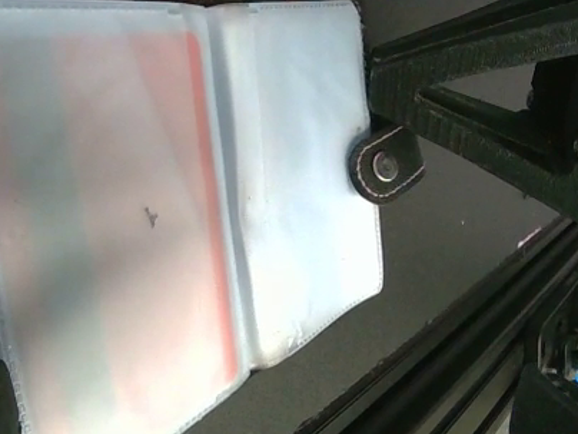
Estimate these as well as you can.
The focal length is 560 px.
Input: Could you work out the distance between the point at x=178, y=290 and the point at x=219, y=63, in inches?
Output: 2.0
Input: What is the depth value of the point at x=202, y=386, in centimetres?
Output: 13.0
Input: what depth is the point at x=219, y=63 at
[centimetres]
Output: 12.7
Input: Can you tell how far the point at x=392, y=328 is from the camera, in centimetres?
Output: 22.4
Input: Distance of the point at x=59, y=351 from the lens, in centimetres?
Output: 10.0
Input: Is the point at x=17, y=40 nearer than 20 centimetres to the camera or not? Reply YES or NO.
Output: YES
